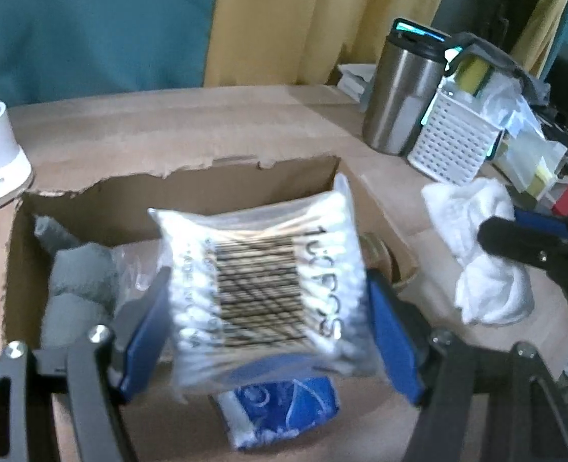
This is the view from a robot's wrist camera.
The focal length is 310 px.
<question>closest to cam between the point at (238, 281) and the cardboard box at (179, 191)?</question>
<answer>point at (238, 281)</answer>
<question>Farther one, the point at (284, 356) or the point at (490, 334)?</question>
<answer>point at (490, 334)</answer>
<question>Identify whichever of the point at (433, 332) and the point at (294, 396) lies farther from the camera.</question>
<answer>point at (294, 396)</answer>
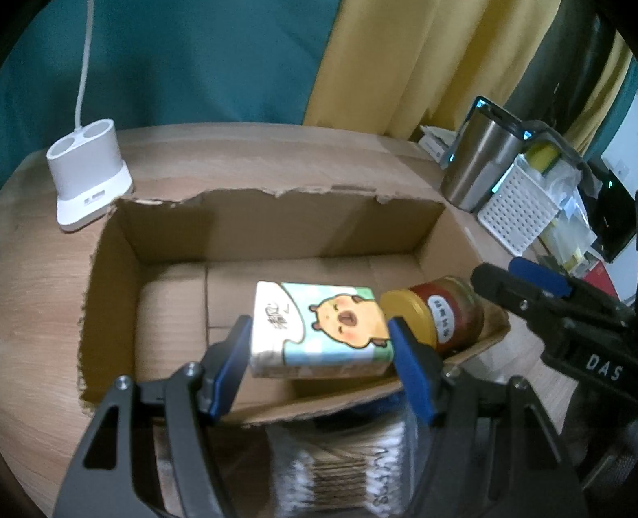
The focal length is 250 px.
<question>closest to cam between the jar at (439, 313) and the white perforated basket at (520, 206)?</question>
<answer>jar</answer>
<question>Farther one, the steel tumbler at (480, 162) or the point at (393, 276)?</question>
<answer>steel tumbler at (480, 162)</answer>
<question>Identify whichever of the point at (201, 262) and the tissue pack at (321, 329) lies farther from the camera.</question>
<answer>point at (201, 262)</answer>
